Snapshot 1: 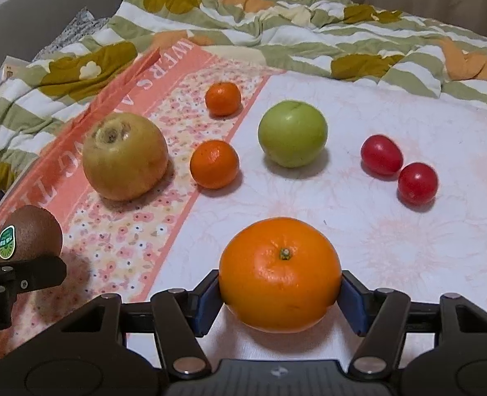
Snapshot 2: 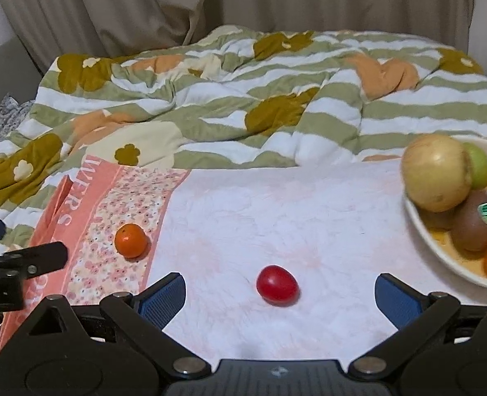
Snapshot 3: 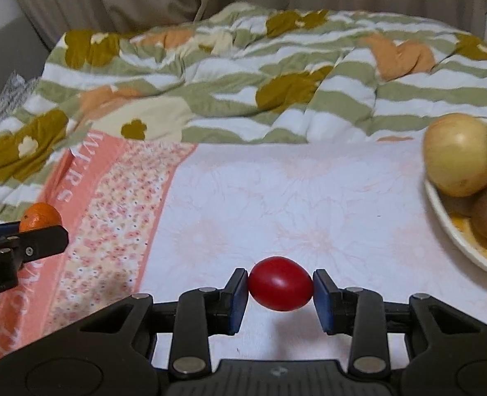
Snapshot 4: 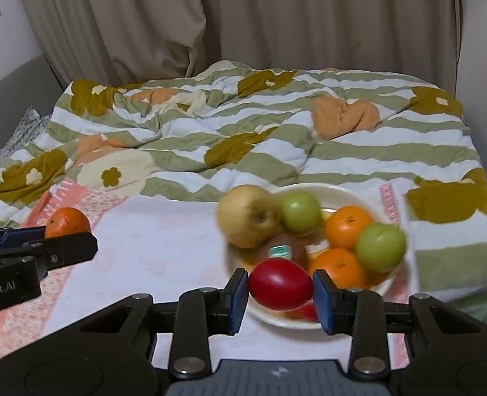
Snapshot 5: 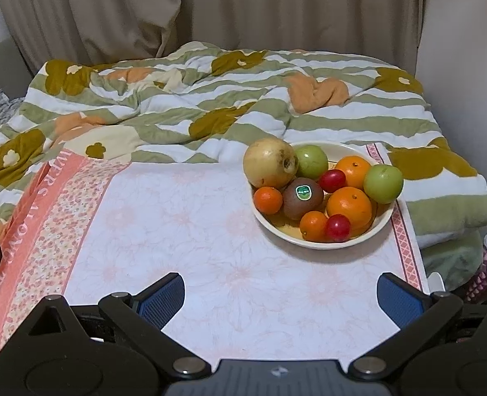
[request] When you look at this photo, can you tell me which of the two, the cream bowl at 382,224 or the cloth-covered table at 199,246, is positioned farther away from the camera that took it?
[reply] cloth-covered table
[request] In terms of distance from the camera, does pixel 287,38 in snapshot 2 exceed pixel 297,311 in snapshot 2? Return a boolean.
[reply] true
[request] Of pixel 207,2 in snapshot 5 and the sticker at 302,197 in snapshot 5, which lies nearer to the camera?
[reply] sticker at 302,197 in snapshot 5
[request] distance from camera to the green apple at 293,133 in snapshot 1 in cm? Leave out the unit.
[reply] 21.3
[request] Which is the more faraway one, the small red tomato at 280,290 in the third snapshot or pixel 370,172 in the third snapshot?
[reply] pixel 370,172 in the third snapshot
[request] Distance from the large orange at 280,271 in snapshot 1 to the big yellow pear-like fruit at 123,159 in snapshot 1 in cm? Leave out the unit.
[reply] 15.2
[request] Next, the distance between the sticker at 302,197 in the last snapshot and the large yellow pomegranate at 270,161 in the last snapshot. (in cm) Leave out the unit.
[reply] 5.9
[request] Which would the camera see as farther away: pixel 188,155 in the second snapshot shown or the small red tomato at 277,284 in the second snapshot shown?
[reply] pixel 188,155 in the second snapshot shown
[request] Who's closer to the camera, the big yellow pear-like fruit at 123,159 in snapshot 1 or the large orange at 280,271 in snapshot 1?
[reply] large orange
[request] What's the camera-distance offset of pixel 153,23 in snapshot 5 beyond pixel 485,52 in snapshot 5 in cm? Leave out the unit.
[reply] 54.4
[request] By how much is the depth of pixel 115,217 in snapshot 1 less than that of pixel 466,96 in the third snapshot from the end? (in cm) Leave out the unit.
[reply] 34.9
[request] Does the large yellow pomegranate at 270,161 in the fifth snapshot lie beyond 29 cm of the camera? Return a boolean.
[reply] true
